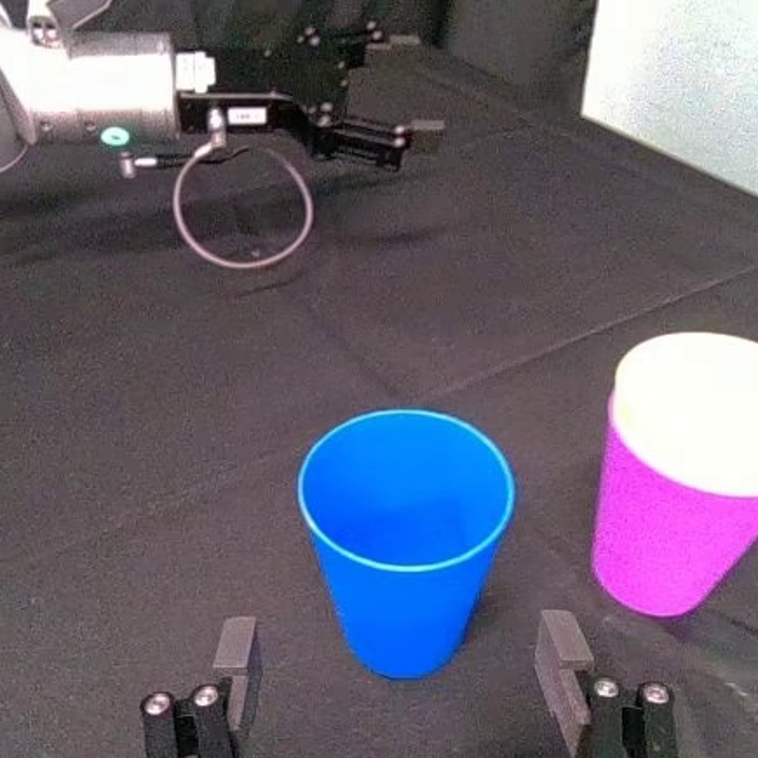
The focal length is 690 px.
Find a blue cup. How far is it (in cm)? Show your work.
Position in the image: (405, 488)
Edges: (378, 412), (458, 644)
Span in the image = sqrt((458 - 378)^2 + (644 - 412)^2) = 245 px
Physical span: about 8.4 cm
Distance = focal length * physical span / span in the image = 690 * 8.4 / 245 = 23.7 cm
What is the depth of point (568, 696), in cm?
15.6
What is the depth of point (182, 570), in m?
0.28
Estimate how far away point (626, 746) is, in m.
0.15
